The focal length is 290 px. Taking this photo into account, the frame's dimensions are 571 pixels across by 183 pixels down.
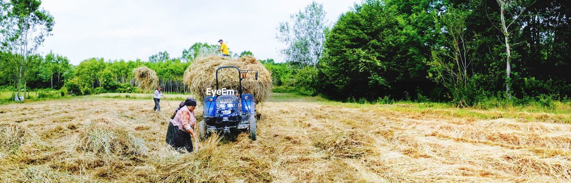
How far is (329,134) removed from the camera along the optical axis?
7383mm

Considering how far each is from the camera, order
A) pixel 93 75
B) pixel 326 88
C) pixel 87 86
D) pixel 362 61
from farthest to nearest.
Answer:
pixel 93 75 > pixel 87 86 > pixel 326 88 > pixel 362 61

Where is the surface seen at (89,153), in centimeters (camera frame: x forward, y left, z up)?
(521, 351, -111)

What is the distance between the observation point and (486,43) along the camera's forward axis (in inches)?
588

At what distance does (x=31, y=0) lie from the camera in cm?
2222

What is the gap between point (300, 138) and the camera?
24.7 feet

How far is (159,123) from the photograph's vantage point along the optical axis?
10.0m

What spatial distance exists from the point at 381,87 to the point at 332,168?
59.1 feet

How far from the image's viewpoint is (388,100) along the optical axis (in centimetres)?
1950

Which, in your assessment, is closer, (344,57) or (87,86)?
(344,57)

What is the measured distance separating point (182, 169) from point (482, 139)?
262 inches

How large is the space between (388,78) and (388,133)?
14.5 meters

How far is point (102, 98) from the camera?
27906mm

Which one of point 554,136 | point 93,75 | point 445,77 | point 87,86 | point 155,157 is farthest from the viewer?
point 93,75

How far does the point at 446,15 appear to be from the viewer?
52.7 feet

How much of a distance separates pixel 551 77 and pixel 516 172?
42.0ft

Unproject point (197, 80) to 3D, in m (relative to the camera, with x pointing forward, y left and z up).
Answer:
(9.51, 2.89, 0.37)

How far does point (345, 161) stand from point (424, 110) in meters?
8.63

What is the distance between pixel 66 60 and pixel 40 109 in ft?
206

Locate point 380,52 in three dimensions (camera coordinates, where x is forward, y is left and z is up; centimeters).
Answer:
(2119, -695, 287)

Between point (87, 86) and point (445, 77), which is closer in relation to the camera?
point (445, 77)

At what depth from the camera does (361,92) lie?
75.6 ft

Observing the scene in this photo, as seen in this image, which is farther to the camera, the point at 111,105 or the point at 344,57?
the point at 344,57
